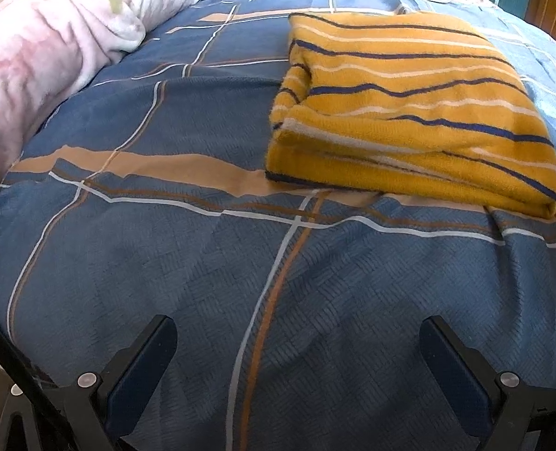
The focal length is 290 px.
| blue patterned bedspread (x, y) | column 207, row 285 |
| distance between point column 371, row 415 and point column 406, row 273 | 6.8 cm. |
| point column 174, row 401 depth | 10.6 cm. |
